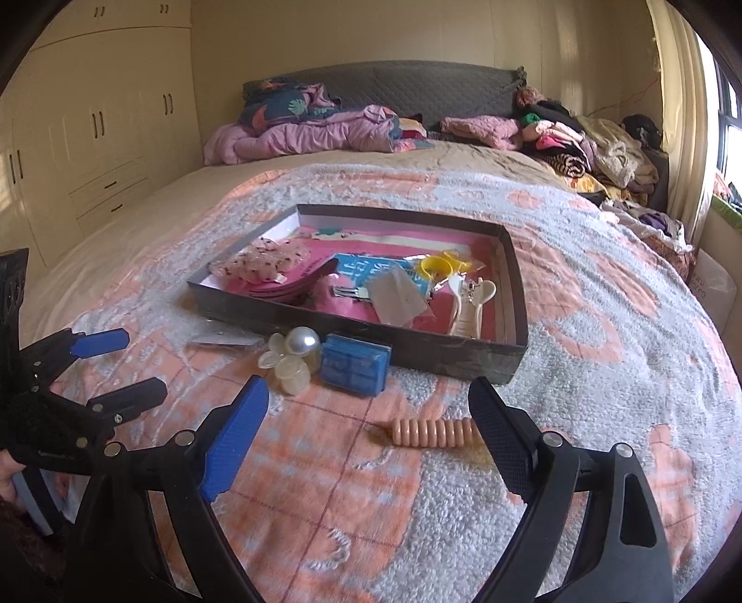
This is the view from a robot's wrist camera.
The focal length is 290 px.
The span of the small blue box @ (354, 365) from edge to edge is 4.3 cm.
